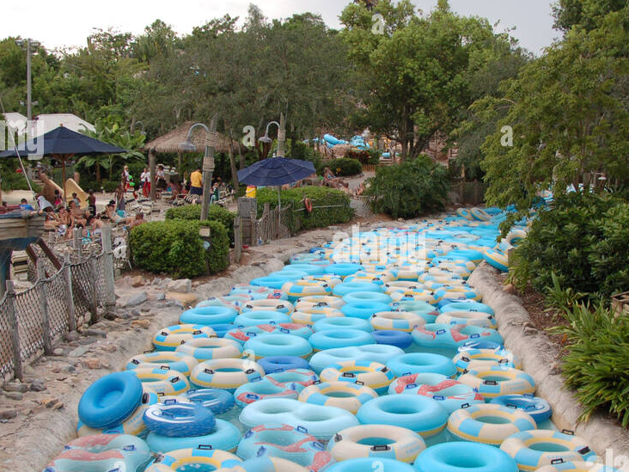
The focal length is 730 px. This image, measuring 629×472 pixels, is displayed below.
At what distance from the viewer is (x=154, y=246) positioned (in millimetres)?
13938

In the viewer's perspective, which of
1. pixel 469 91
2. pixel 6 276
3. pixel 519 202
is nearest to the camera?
pixel 6 276

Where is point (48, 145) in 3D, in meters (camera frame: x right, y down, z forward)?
(-5.50, -1.85, 15.98)

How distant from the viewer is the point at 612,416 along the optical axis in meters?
7.14

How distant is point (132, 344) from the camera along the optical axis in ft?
33.3

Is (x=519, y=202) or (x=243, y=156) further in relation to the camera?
(x=243, y=156)

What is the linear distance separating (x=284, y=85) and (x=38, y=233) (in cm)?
1522

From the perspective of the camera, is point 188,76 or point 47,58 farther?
point 47,58

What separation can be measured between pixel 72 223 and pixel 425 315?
825cm

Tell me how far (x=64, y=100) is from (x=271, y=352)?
1244 inches

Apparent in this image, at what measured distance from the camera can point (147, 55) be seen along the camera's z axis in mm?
53917

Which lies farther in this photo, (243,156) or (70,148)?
(243,156)

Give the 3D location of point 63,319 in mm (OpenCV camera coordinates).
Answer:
(-3198, 1079, 9643)

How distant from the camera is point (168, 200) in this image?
2511cm

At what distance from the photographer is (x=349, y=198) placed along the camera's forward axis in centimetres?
2625

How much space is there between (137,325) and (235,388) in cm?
262

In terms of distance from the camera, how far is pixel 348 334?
11182 millimetres

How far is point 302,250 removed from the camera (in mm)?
19548

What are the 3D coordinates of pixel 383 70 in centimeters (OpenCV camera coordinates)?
(311, -734, 3300)

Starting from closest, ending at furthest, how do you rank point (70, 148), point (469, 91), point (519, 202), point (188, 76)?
point (519, 202) < point (70, 148) < point (188, 76) < point (469, 91)

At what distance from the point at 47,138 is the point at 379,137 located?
23072 mm

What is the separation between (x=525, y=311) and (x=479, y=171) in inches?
858

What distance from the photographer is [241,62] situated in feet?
78.1
